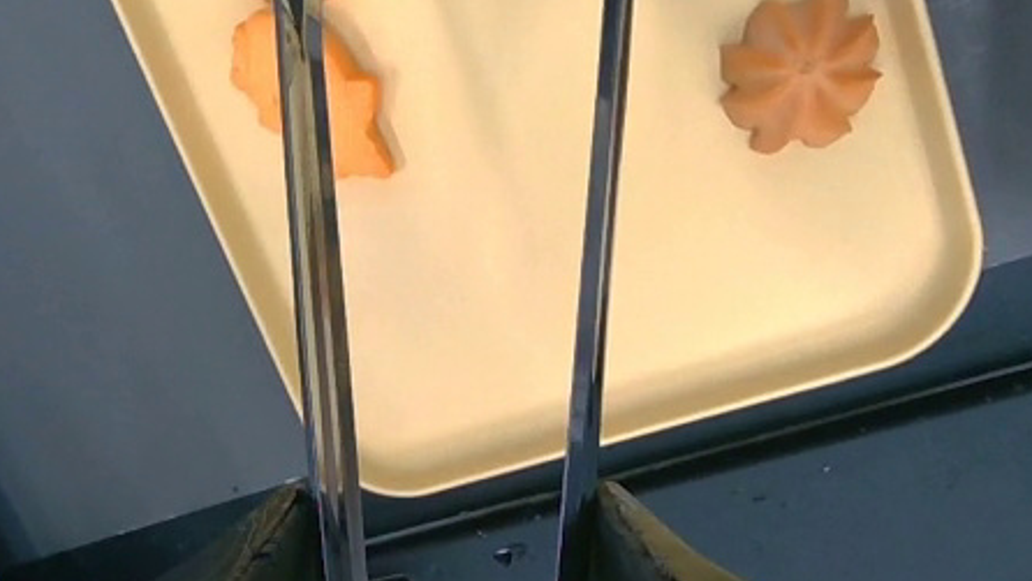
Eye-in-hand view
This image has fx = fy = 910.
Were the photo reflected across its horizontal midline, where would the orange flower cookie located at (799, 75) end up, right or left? right
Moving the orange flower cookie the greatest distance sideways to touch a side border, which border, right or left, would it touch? left
